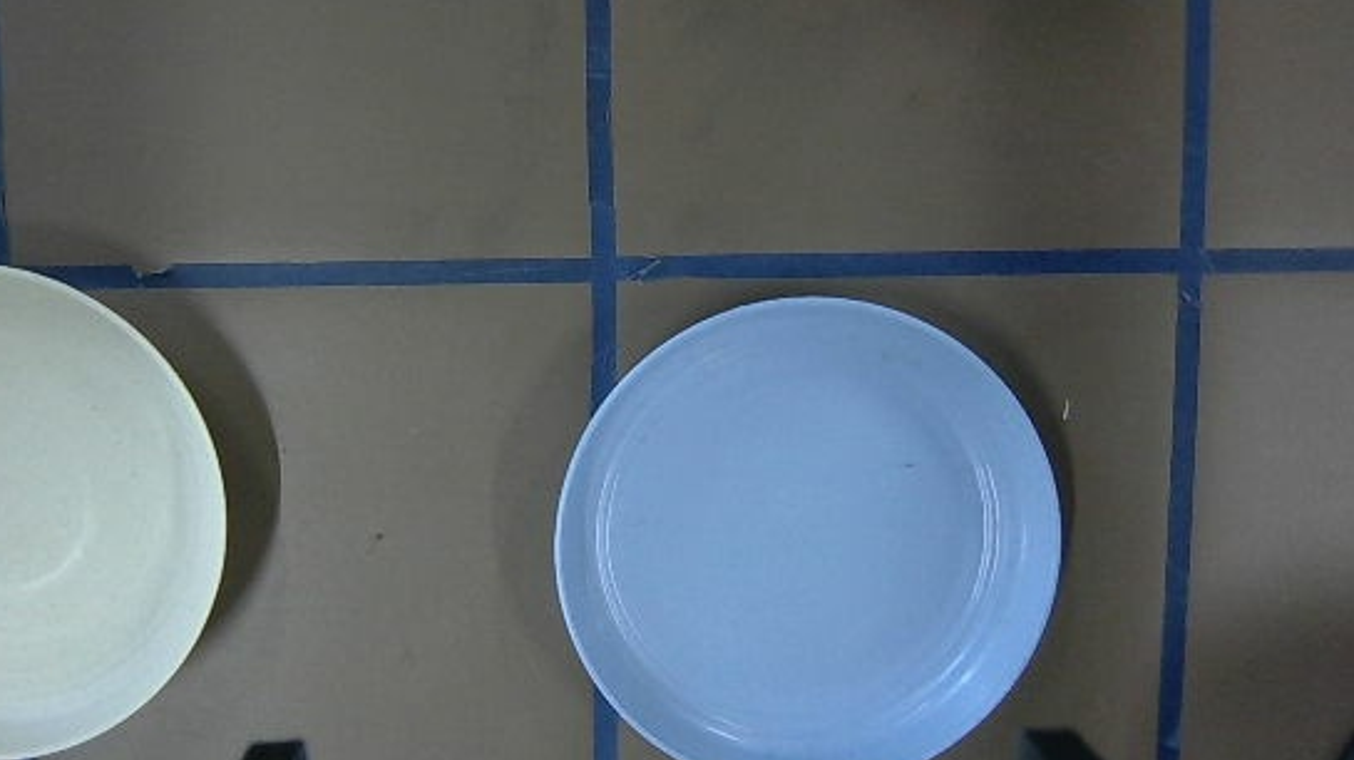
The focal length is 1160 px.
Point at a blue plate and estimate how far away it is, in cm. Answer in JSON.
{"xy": [808, 542], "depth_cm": 47.8}
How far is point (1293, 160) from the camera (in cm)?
46.6
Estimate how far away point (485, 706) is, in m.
0.49
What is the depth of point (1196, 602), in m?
0.48
